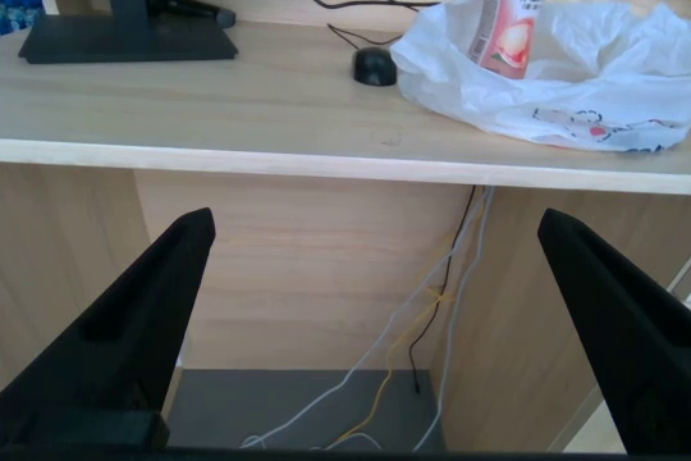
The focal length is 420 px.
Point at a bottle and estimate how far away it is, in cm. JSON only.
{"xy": [500, 45], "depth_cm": 42.6}
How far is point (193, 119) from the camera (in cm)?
35.4
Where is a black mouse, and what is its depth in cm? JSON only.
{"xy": [373, 64], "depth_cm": 48.0}
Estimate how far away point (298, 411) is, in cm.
115.5
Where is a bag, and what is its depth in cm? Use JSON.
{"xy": [626, 95], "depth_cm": 36.0}
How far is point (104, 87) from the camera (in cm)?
39.9
